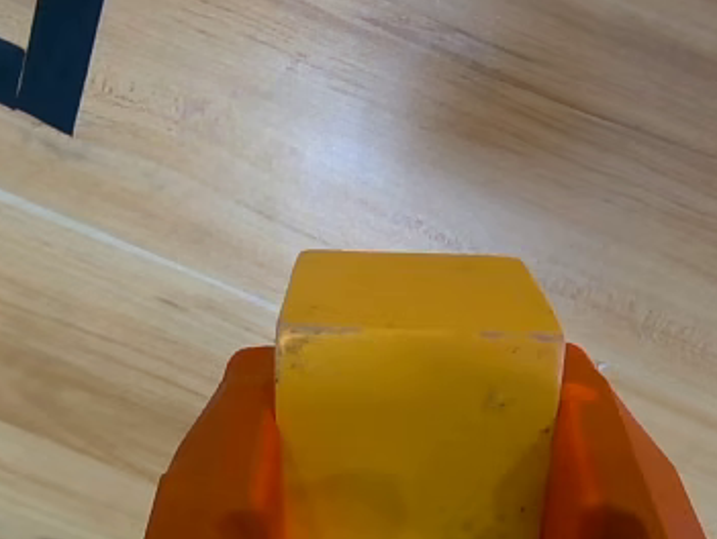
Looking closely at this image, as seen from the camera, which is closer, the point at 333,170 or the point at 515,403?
the point at 515,403

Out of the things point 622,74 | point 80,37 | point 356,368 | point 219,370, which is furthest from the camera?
point 219,370

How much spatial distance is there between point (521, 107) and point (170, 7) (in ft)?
0.351

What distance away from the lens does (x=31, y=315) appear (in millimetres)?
286

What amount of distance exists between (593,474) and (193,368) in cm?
19.7

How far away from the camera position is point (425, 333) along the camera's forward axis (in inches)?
4.73

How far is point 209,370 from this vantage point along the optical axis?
0.283 meters

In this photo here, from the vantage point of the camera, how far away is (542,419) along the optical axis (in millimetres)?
124

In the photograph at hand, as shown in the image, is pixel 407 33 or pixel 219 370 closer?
pixel 407 33

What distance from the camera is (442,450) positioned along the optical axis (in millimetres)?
126

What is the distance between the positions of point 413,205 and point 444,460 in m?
0.134

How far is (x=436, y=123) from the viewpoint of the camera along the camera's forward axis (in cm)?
24.1

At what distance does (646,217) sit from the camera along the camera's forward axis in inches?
9.46

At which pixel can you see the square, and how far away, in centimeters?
(70,15), 24.7 centimeters

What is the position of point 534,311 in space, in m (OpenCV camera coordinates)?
(0.028, 0.007, 0.127)

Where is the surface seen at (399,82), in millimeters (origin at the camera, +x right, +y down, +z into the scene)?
(12, -54, 238)

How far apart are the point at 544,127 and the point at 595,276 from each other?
0.162ft

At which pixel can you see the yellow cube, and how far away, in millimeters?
(419, 403), 123 millimeters

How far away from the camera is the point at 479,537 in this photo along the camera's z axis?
130 millimetres
